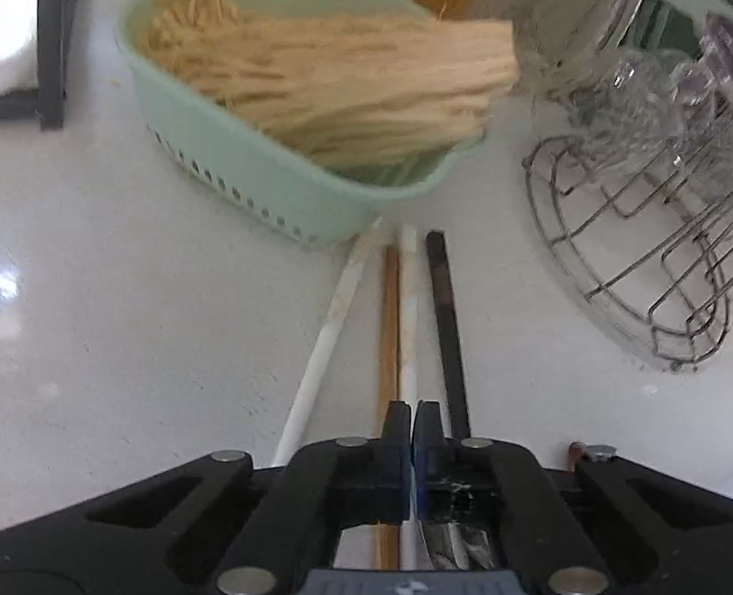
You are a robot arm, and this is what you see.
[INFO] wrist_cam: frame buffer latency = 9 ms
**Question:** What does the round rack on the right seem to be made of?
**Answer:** It seems to be made of metal wire.

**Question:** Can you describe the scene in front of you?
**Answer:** I'm looking down at a pale, shiny surface with a light green basket holding a bundle of dry, straw-coloured strands. Several thin sticks in white, brown and black lie between the basket and my black gripper. A round wire rack sits on the right, with some clear, glassy-looking items near it.

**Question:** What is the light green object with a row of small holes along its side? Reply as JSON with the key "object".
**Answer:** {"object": "basket"}

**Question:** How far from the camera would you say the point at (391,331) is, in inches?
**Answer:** 8.7 inches.

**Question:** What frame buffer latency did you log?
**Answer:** 9 ms

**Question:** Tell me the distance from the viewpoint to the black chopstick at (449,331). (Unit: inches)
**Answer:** 9.1 inches.

